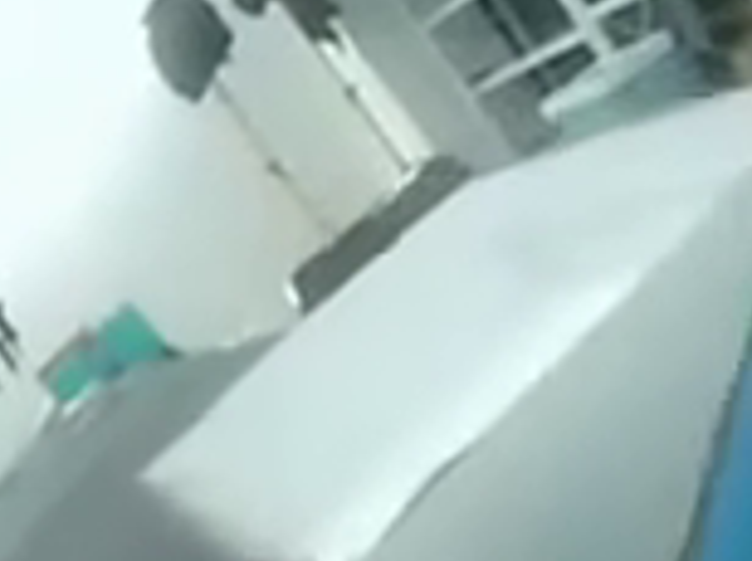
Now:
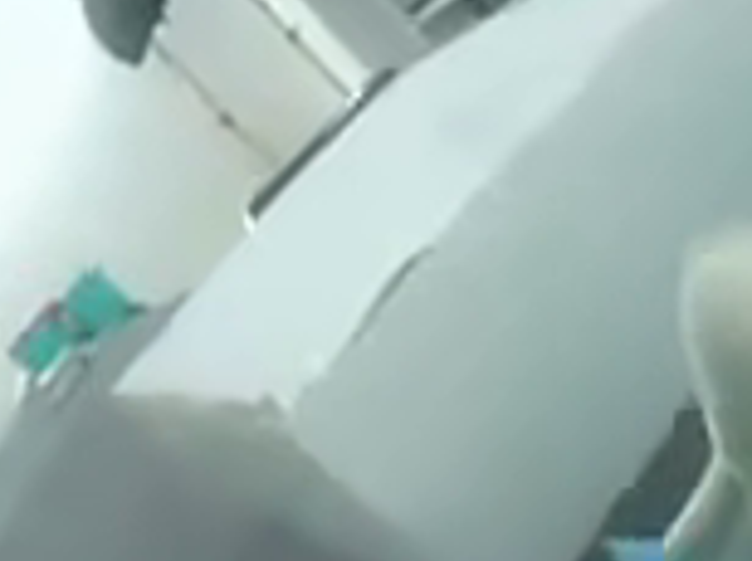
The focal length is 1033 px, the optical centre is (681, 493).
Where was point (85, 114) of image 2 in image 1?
[139, 143]
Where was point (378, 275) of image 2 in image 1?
[420, 451]
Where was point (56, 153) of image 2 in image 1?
[106, 180]
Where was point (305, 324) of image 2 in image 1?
[344, 482]
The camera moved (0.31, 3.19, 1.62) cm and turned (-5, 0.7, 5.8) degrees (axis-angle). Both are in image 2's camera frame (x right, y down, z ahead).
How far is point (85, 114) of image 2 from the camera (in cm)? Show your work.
In image 1: (139, 143)
Lens distortion: too large to triangulate
Depth ≈ 373.2 cm
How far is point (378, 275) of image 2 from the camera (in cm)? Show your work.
In image 1: (420, 451)
Lens distortion: too large to triangulate
Depth ≈ 28.3 cm
